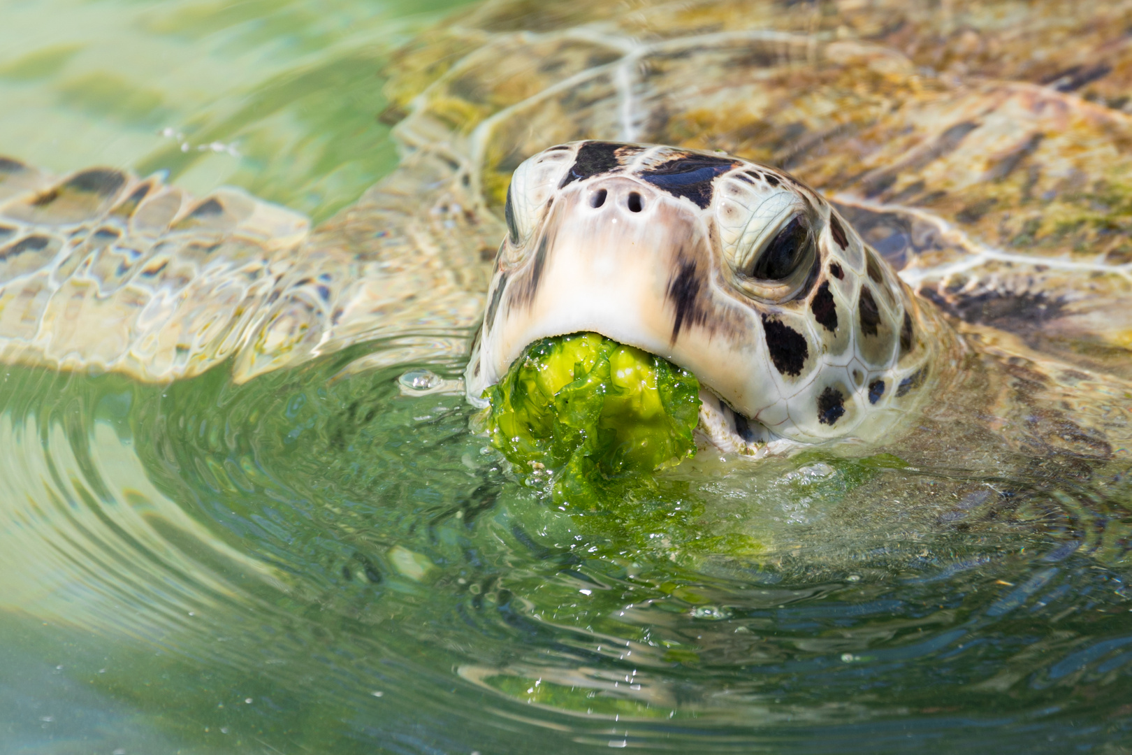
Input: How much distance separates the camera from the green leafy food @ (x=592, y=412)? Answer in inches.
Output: 16.8 in
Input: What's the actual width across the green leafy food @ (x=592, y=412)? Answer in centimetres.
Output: 6.3 cm
